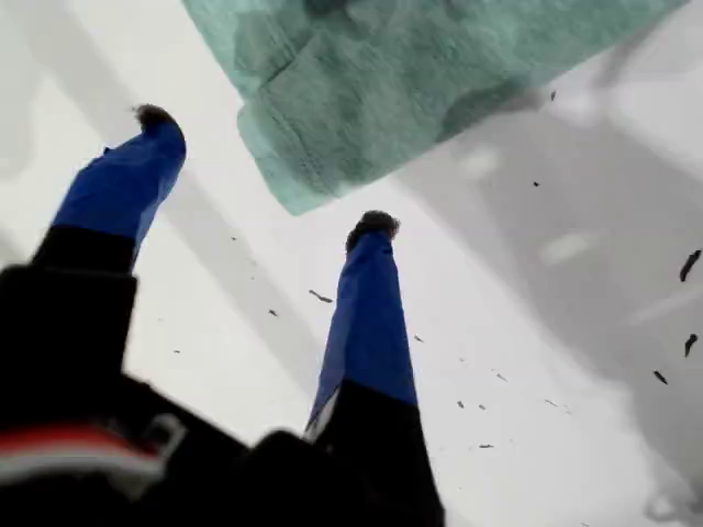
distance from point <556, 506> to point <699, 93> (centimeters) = 16.9
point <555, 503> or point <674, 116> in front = point <674, 116>
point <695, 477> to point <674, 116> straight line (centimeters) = 12.8
